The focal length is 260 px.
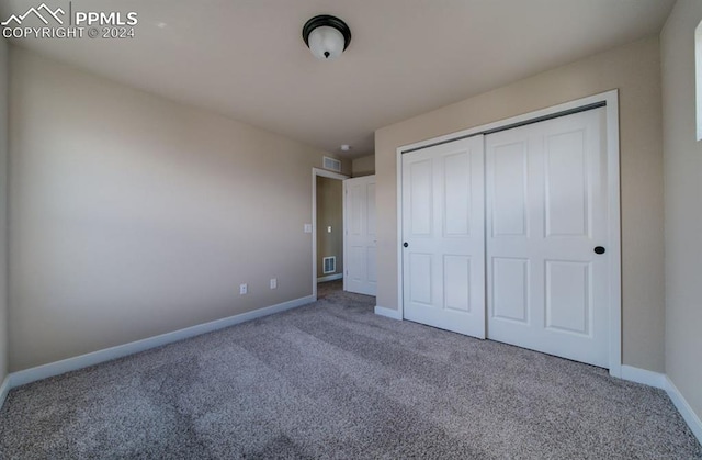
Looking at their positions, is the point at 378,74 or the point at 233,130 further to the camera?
the point at 233,130

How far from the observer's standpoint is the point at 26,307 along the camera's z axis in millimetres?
1882

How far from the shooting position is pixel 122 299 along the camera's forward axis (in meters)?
2.28

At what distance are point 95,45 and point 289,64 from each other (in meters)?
1.34

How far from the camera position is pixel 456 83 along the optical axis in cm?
236

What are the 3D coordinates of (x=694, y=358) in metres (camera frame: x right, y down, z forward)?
(1.83, 0.68, 1.38)

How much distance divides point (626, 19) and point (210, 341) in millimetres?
4078

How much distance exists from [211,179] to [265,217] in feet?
2.63

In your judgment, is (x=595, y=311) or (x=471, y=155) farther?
(x=471, y=155)

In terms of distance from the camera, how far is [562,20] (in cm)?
166

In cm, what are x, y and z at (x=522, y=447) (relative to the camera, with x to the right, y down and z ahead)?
(85, 107, 128)

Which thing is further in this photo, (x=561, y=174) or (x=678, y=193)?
(x=561, y=174)

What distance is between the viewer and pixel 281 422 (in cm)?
146

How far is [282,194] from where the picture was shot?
3.62 meters

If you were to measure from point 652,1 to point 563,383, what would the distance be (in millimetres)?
2437

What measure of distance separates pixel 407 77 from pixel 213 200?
2357mm

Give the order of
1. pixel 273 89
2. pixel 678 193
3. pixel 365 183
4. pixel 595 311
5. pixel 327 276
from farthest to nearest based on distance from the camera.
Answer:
pixel 327 276 > pixel 365 183 > pixel 273 89 > pixel 595 311 > pixel 678 193

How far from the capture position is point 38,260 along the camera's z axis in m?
1.92

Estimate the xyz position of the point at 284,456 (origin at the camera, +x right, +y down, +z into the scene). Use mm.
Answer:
(-317, 1079, 1236)

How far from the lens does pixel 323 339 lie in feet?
8.44

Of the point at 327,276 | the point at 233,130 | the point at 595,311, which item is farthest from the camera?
the point at 327,276

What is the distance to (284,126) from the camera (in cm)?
329

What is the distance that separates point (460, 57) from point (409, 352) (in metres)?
2.46
